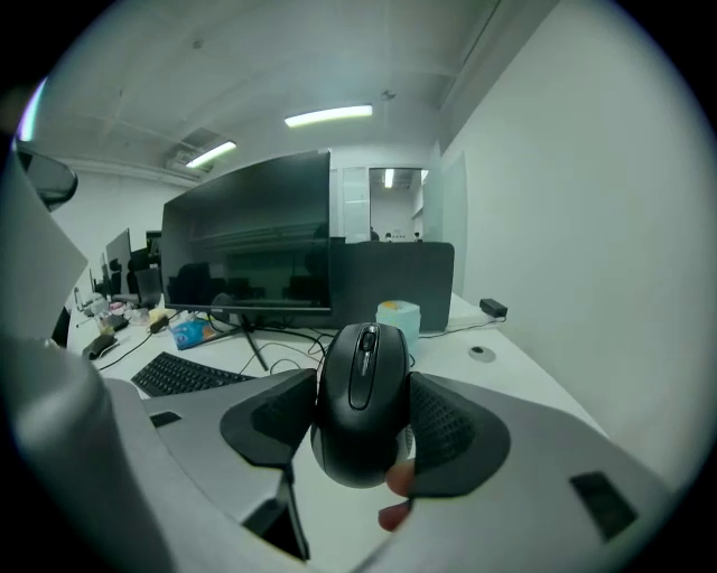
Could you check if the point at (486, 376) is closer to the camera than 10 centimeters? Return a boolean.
False
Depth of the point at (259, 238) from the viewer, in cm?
Approx. 33.1 centimeters.
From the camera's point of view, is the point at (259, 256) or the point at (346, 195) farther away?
The point at (346, 195).
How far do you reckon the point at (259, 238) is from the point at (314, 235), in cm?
Approx. 13.0 centimeters.
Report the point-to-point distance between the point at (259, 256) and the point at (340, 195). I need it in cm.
Approx. 314.5 centimeters.
